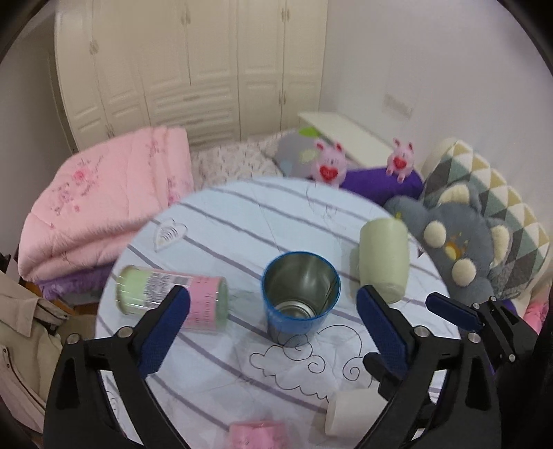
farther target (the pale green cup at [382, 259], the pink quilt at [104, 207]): the pink quilt
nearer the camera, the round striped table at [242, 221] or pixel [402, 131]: the round striped table at [242, 221]
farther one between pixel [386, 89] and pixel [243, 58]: pixel [243, 58]
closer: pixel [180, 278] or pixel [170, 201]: pixel [180, 278]
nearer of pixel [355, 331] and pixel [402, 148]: pixel [355, 331]
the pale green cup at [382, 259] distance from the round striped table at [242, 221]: 8.9 inches
